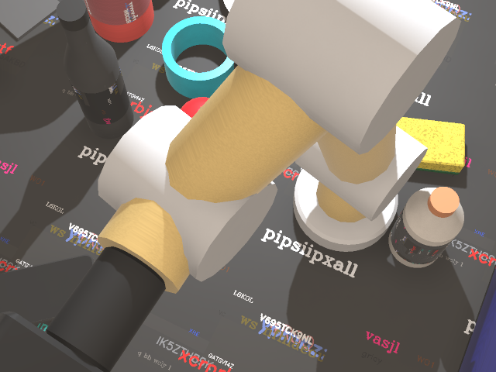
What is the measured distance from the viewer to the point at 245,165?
1.524 feet

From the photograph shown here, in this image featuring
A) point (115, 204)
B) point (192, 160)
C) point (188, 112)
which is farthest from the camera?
point (188, 112)

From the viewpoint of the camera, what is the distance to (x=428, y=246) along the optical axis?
2.536 feet

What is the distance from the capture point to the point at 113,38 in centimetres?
96.3

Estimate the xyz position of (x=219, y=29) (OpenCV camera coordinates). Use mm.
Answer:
(-37, -205, 923)

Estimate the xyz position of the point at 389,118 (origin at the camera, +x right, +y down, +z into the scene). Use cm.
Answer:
(8.4, -4.0, 41.7)

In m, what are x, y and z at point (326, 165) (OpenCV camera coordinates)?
(0.080, -0.021, 0.718)

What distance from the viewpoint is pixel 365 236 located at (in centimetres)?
82.4

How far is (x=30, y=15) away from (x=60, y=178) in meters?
0.25

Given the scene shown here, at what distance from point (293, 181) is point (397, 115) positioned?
1.494 ft

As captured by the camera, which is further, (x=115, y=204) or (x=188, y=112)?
(x=188, y=112)

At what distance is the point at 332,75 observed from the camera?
38.0 centimetres

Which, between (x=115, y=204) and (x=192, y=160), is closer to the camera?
(x=192, y=160)

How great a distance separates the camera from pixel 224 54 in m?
0.96

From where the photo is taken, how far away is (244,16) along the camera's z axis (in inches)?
15.62

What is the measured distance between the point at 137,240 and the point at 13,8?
618mm

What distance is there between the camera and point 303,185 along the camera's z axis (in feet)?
2.79

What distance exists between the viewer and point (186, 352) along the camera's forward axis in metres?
0.81

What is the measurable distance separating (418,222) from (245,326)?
0.765 feet

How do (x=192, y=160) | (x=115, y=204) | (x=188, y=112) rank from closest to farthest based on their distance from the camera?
(x=192, y=160)
(x=115, y=204)
(x=188, y=112)

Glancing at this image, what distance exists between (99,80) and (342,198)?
30.0 cm

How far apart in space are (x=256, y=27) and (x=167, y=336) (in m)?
0.50

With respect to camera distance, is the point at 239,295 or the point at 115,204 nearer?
the point at 115,204
